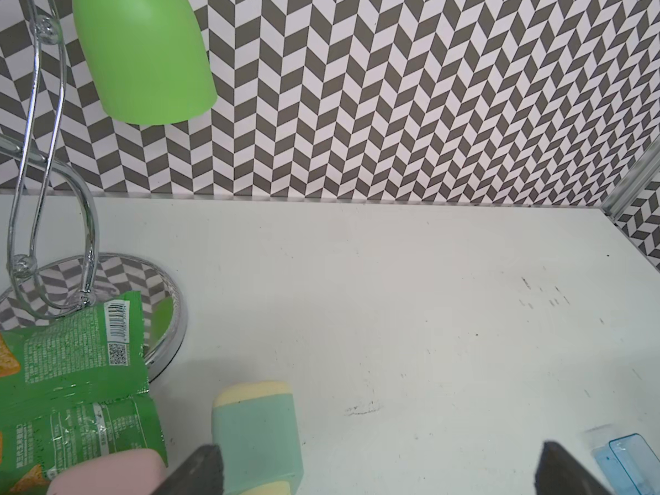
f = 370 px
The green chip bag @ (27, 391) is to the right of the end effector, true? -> nope
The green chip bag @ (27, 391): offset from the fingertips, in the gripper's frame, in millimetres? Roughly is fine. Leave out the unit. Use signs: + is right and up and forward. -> [-219, -103, 113]
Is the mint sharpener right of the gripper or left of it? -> left
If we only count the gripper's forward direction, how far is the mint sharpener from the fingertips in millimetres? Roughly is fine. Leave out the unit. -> 96
